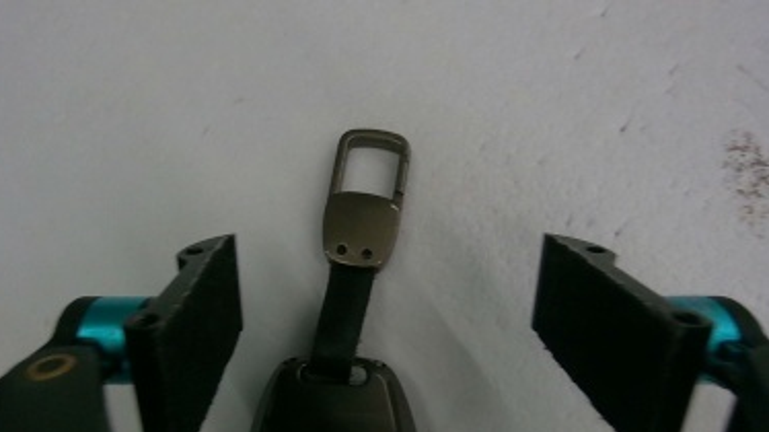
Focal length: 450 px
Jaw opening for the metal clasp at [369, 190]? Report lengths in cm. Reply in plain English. The metal clasp at [369, 190] measures 2.0 cm across.
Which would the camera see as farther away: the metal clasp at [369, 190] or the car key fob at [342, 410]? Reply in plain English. Between the metal clasp at [369, 190] and the car key fob at [342, 410], the greater distance from the camera belongs to the metal clasp.
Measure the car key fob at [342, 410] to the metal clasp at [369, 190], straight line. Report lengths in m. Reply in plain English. Between the car key fob at [342, 410] and the metal clasp at [369, 190], the distance is 0.060 m.
